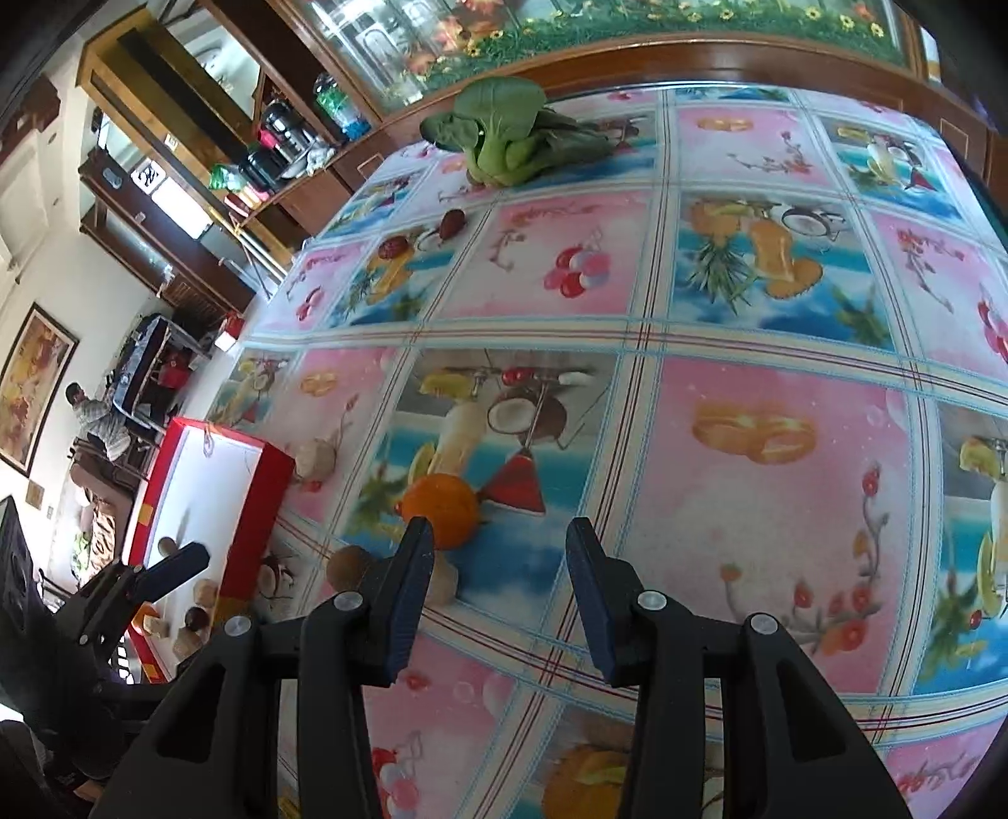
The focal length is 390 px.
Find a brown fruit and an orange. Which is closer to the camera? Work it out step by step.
Brown fruit: pixel (453, 220), depth ≈ 28.7 cm
Orange: pixel (442, 499), depth ≈ 15.3 cm
Comparison: 15.3 < 28.7
Closer to the camera: orange
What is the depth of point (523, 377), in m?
0.192
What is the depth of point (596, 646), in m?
0.076
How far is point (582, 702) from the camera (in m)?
0.114
